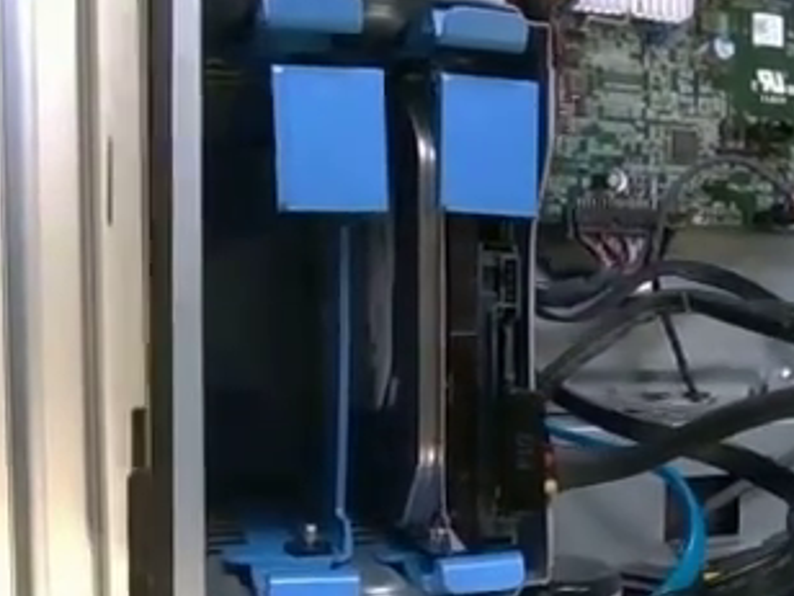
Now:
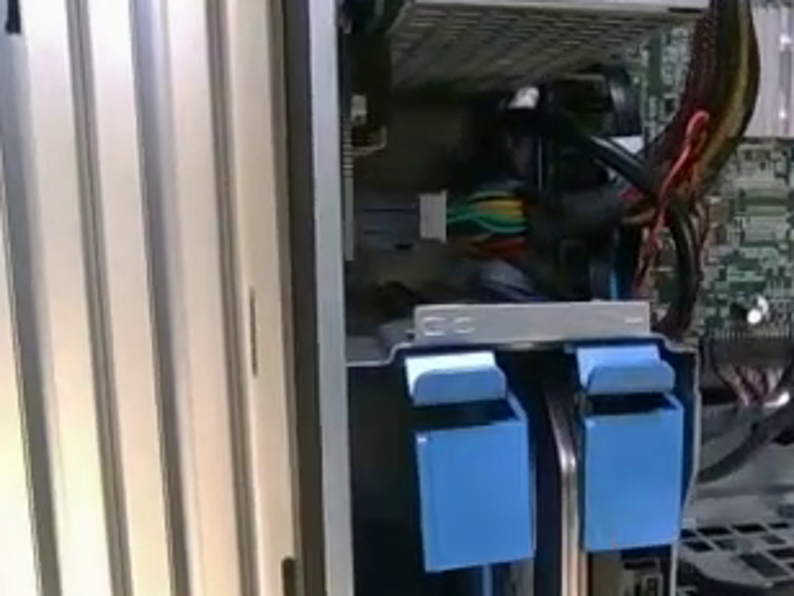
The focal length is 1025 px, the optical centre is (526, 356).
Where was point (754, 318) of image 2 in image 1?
[614, 188]
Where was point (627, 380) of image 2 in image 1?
[482, 31]
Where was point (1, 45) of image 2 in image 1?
out of view
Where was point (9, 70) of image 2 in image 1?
out of view
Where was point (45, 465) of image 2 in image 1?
out of view
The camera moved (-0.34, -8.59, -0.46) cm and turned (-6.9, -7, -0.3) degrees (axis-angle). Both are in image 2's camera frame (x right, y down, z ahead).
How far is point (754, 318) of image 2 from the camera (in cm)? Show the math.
Same point in image 1: (614, 188)
Lens distortion: small
Without the rotation = (614, 188) rotated by (6.9, 7, 0.3) degrees = (748, 54)
Disparity in y = 54 - 318 = -264 px
Pixels from centre = 54 - 356 = -302 px
Depth = (focal length * move down - pixels from centre * move ahead) / disparity = (1025 * (-8.59) - (-302) * (-0.46)) / (-264) = (-8804.75 - 138.92) / (-264) = -8943.67 / (-264) = 33.9 cm
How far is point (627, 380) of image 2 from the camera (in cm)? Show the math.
Same point in image 1: (482, 31)
Lens distortion: small
Without the rotation = (482, 31) rotated by (6.9, 7, 0.3) degrees = (611, -112)
Disparity in y = -112 - 380 = -492 px
Pixels from centre = -112 - 356 = -468 px
Depth = (focal length * move down - pixels from centre * move ahead) / disparity = (1025 * (-8.59) - (-468) * (-0.46)) / (-492) = (-8804.75 - 215.28) / (-492) = -9020.03 / (-492) = 18.3 cm
